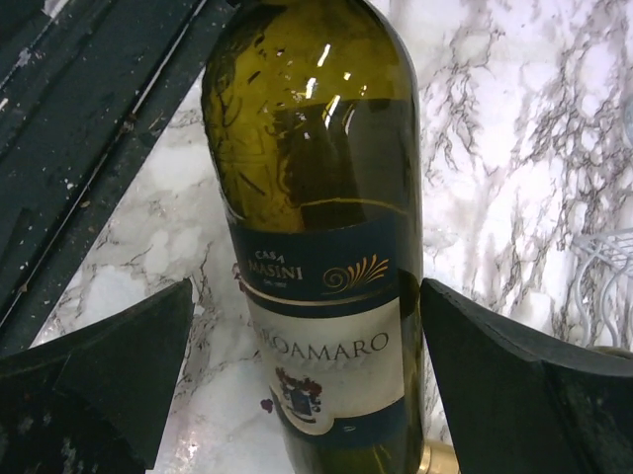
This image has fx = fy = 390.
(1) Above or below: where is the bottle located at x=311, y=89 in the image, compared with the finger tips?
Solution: Above.
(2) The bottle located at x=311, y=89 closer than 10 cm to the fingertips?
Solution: Yes.
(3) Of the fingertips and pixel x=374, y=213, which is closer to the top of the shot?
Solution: Pixel x=374, y=213.
